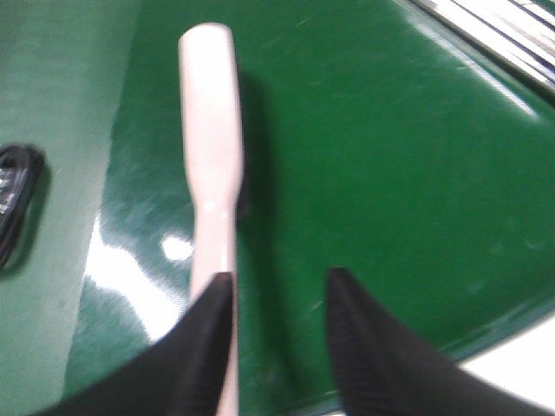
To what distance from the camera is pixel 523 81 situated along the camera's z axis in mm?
359

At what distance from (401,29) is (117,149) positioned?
26.9cm

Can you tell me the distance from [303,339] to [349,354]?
0.21m

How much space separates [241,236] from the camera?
0.32 meters

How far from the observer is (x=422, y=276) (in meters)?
0.30

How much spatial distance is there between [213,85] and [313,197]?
11.0cm

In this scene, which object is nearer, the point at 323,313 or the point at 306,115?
the point at 323,313

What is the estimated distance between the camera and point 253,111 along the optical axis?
360mm

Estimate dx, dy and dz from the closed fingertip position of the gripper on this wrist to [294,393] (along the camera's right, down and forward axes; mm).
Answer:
(10, 98, 153)

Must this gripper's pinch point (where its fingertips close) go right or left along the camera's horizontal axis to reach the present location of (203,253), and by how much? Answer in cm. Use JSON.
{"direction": "left", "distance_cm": 4.3}

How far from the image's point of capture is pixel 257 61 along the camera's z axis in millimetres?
383

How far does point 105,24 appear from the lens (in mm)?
408

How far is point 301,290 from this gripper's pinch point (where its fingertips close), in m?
0.18

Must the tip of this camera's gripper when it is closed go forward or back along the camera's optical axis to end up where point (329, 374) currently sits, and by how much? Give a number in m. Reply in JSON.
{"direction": "forward", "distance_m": 0.155}

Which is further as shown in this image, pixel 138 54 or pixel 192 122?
pixel 138 54

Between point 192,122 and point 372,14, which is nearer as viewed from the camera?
point 192,122

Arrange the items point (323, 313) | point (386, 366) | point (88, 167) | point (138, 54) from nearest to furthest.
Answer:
1. point (386, 366)
2. point (323, 313)
3. point (88, 167)
4. point (138, 54)

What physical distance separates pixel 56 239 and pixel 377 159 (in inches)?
9.95

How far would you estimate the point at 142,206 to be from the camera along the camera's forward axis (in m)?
0.33

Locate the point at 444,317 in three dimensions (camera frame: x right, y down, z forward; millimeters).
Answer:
(110, 83, 286)

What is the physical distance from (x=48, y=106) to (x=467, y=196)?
1.154ft

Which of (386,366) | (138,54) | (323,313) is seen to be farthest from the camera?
(138,54)

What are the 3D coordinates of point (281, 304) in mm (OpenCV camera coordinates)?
(2, 78, 296)

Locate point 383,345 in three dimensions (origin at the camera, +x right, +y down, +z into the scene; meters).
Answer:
(0.019, 0.028, 0.078)

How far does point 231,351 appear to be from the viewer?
10.9 centimetres

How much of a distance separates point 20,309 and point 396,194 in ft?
0.93

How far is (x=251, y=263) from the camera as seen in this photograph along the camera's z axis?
1.012 ft
